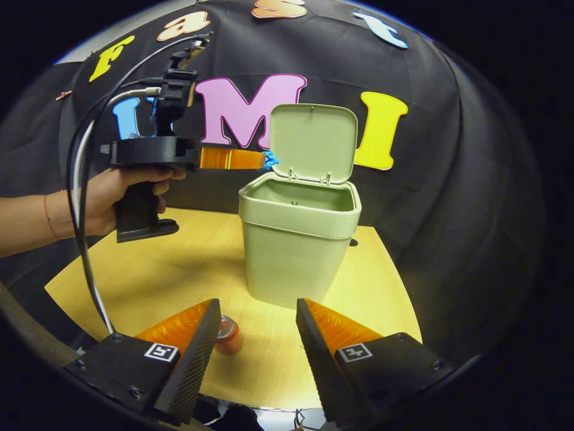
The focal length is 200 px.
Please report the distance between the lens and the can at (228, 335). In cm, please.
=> Looks like 21.2cm.
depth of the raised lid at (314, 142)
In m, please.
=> Around 0.398m.
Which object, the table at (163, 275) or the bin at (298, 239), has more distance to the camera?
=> The table is the farther one.
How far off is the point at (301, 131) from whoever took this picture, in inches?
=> The point at (301, 131) sits about 15.4in away.
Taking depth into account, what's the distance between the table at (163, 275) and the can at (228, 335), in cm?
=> Best guess: 34.2cm.
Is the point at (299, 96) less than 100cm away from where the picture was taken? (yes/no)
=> Yes
